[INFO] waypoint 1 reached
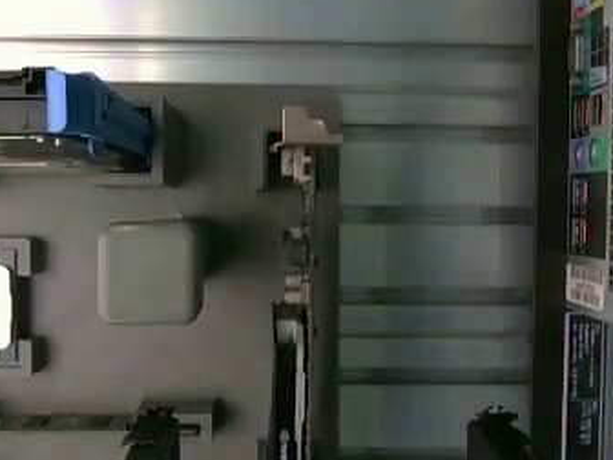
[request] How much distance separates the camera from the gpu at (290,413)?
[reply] 0.273 m.
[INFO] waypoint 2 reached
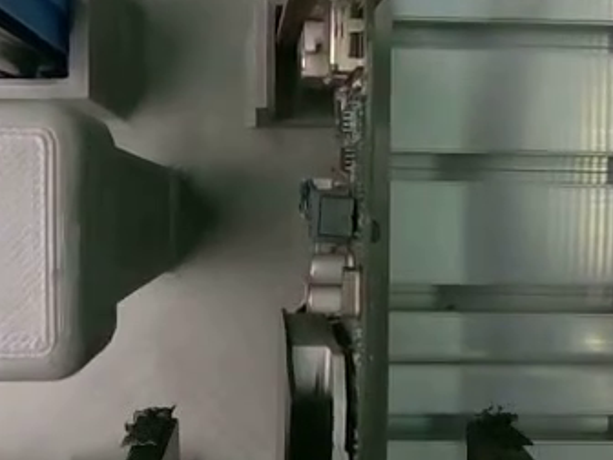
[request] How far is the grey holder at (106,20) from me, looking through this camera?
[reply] That's 0.182 m.
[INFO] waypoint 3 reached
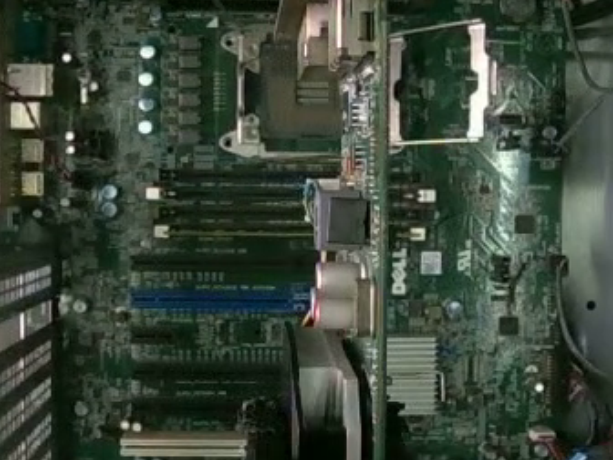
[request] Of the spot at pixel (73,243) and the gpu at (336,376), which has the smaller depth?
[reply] The gpu at (336,376) is in front.
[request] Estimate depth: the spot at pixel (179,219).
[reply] 0.397 m or so.
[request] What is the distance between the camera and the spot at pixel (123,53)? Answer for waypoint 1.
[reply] Looks like 0.344 m.
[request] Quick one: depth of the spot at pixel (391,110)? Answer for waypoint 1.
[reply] The camera is 0.349 m from the spot at pixel (391,110).
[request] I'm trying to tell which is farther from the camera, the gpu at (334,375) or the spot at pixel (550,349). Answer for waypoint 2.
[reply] Probably the spot at pixel (550,349).
